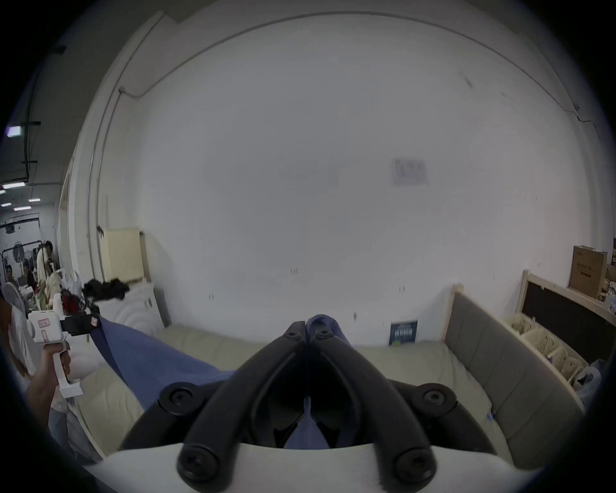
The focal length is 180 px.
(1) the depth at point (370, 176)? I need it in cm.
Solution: Close to 87.2 centimetres.
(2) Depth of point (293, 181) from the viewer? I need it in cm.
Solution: Looks like 94.4 centimetres.
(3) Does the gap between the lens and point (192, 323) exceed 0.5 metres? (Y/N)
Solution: Y
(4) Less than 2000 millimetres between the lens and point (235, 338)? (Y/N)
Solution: Y
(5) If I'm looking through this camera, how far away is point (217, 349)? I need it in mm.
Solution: Around 976 millimetres.
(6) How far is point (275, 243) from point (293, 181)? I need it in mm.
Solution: Roughly 356 millimetres in a straight line.
